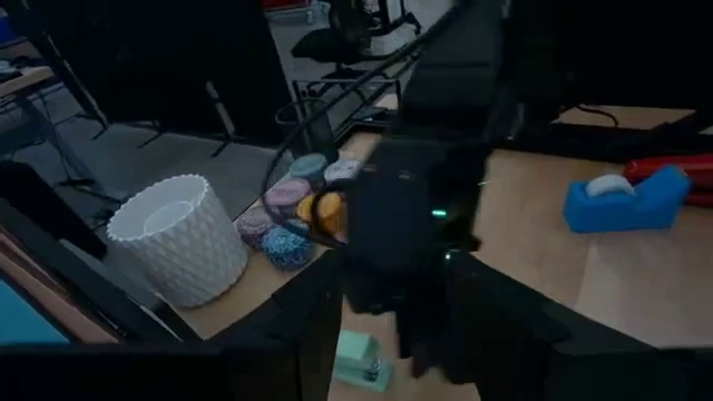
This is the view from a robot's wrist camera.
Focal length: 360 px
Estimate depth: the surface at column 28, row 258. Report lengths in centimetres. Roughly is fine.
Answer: About 27 centimetres.
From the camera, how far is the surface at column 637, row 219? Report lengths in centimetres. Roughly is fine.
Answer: It's 42 centimetres away.
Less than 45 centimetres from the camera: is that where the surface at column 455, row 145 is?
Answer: Yes
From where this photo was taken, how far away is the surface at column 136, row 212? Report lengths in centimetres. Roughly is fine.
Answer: About 43 centimetres from the camera.
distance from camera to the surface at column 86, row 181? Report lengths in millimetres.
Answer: That's 2581 millimetres.
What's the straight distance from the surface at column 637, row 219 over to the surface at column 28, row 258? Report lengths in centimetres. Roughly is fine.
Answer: My estimate is 60 centimetres.
